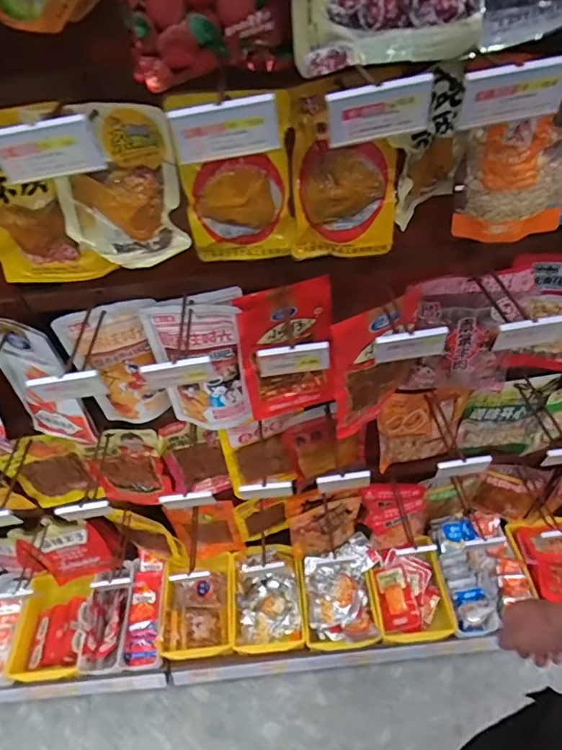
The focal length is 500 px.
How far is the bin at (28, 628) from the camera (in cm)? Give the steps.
Edge pixels: (50, 574), (32, 683)
Physical size ~ 27.9 cm
Apparent size = sqrt((50 - 32)**2 + (683 - 574)**2) = 110 px
Depth = focal length * physical size / apparent size = 500 * 27.9 / 110 = 126.8 cm
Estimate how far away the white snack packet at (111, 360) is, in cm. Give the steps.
Edge pixels: (120, 302), (139, 424)
Physical size ~ 20.3 cm
Apparent size = sqrt((139 - 120)**2 + (424 - 302)**2) = 123 px
Depth = focal length * physical size / apparent size = 500 * 20.3 / 123 = 82.5 cm
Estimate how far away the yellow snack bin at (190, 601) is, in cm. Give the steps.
Edge pixels: (198, 561), (198, 659)
Physical size ~ 25.4 cm
Apparent size = 659 - 561 = 98 px
Depth = focal length * physical size / apparent size = 500 * 25.4 / 98 = 129.6 cm
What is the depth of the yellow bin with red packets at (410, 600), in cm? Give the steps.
Edge pixels: (393, 550), (412, 643)
Physical size ~ 24.2 cm
Apparent size = sqrt((412 - 393)**2 + (643 - 550)**2) = 95 px
Depth = focal length * physical size / apparent size = 500 * 24.2 / 95 = 127.4 cm
